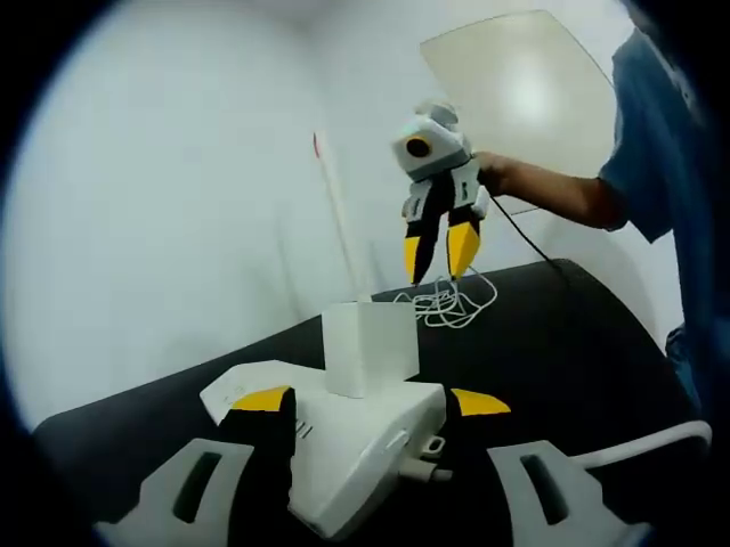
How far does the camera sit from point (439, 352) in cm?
23.0

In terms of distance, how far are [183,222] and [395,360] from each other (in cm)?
58.6

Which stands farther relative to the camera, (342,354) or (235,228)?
(235,228)

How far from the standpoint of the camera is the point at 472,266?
0.699 metres

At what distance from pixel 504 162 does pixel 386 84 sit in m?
0.763

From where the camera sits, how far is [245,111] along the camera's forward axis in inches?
23.27

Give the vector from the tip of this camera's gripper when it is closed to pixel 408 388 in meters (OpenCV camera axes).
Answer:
(0.023, 0.012, 0.003)

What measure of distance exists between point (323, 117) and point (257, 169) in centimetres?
49.2

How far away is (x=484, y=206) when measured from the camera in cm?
19.6

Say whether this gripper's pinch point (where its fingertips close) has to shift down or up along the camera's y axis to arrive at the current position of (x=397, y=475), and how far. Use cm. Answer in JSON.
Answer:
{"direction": "down", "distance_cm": 4.2}

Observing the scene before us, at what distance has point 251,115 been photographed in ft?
2.004

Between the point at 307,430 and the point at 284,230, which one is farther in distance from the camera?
the point at 284,230

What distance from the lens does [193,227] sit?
45.9 cm

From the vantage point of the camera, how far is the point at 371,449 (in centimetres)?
7.9

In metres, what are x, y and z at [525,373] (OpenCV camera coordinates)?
(0.111, 0.068, 0.140)

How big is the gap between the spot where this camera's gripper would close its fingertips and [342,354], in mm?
17

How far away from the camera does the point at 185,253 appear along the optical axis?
0.439m

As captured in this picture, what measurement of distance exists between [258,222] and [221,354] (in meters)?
0.370

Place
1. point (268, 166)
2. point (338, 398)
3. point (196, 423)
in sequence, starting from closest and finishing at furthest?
point (338, 398) < point (196, 423) < point (268, 166)

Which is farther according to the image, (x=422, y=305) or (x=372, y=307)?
(x=422, y=305)

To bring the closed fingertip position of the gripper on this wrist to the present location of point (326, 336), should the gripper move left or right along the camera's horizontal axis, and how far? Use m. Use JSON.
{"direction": "left", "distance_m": 0.024}

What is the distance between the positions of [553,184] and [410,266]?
222mm

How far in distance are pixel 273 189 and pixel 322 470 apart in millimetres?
750

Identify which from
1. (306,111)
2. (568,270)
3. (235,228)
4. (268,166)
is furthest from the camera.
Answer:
(306,111)

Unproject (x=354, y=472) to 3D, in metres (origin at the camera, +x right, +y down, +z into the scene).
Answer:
(-0.007, 0.073, 0.070)

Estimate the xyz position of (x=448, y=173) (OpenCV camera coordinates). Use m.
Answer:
(0.082, -0.114, 0.234)

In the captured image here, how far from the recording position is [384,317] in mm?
140
